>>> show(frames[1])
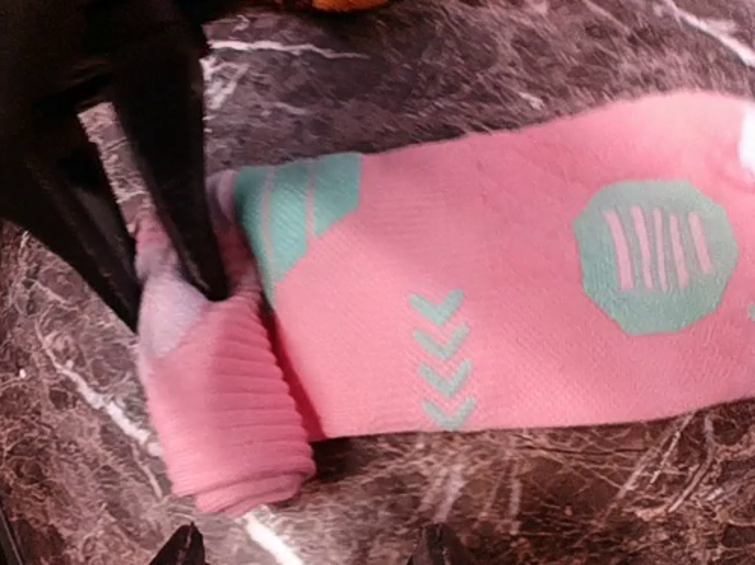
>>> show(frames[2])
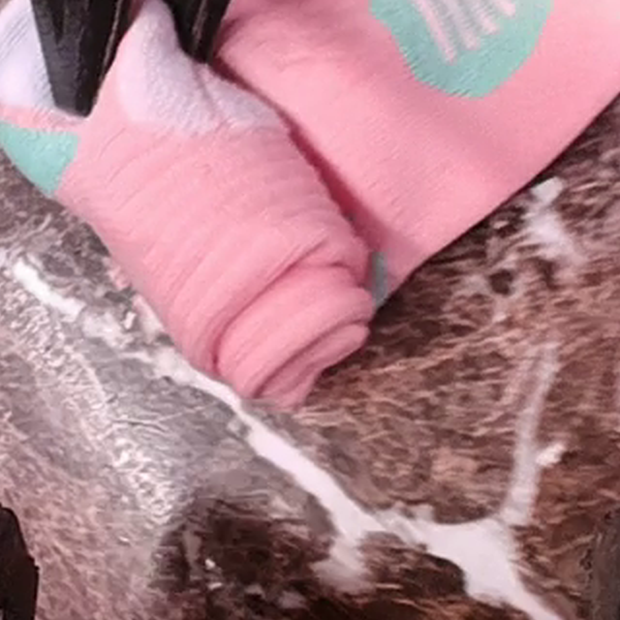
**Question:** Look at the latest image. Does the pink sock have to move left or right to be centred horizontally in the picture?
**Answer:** right

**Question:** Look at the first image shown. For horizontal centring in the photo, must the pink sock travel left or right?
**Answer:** left

